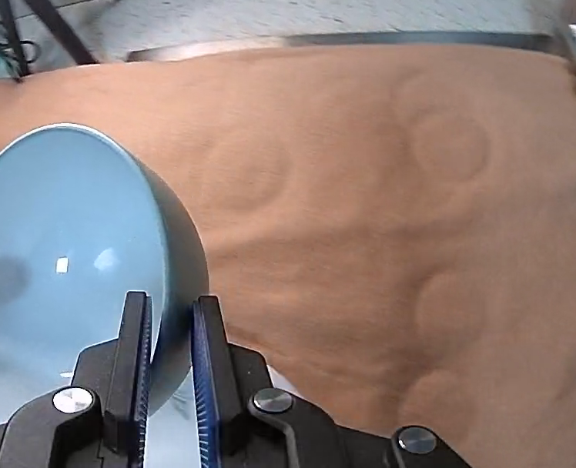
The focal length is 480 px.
(1) Find a blue bowl. Give the pixel, then the depth in mm.
Solution: (62, 270), 169 mm
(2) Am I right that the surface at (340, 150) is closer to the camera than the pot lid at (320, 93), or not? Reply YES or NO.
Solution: I can't tell, because I don't see any pot lid.
(3) For this image, determine the depth of the surface at (406, 288).
Solution: Somewhere near 267 mm.
